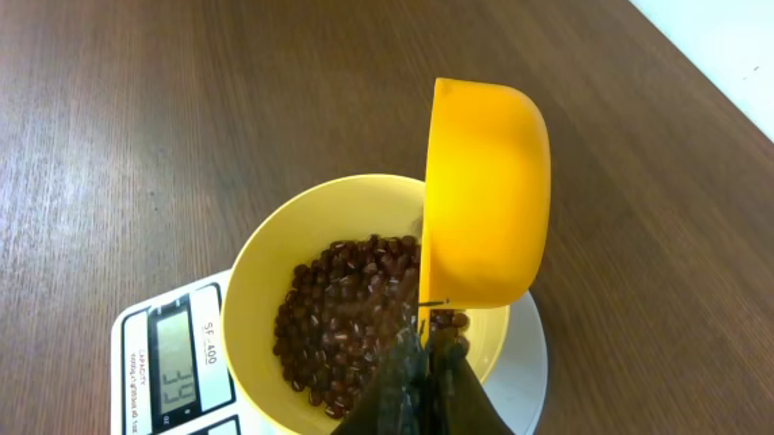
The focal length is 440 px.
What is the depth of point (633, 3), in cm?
45.8
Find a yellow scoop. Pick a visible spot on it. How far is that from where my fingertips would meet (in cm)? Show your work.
Where the fingertips would meet: at (428, 351), depth ≈ 9.5 cm
Yellow scoop: at (485, 195), depth ≈ 11.1 cm
Forward = object depth - fingertip depth = 11.1 - 9.5 = 1.6 cm
Right of the fingertips ≈ 1.4 cm
Down from the fingertips ≈ -3.3 cm
Total distance = √(forward² + right² + down²) = √(1.6² + 1.4² + (-3.3)²) = 3.9 cm
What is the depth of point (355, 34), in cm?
41.8
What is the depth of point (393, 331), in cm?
20.9
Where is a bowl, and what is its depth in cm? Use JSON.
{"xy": [353, 206], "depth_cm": 22.7}
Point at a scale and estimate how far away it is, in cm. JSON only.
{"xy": [176, 393], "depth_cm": 22.0}
